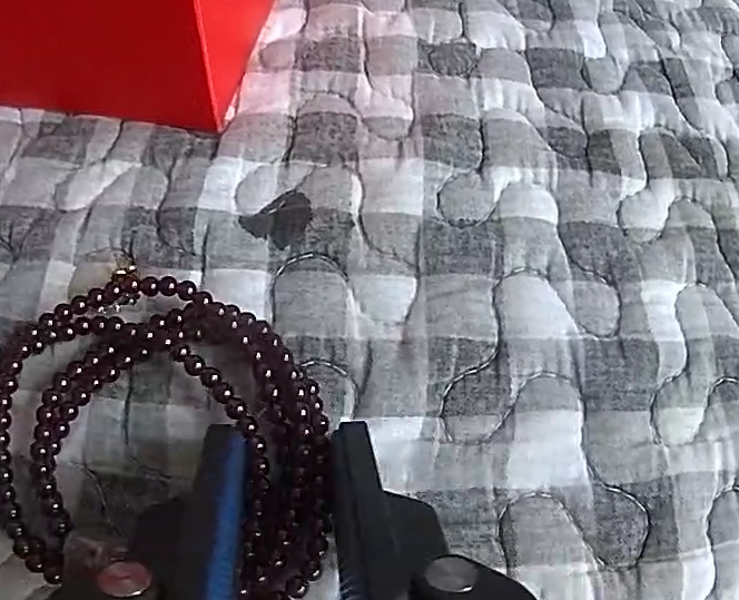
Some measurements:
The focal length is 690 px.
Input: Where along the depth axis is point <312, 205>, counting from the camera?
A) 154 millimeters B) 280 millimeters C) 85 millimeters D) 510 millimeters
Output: A)
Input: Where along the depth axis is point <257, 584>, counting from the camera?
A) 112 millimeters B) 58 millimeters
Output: A)
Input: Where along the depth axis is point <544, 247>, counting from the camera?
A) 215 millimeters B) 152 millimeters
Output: B)
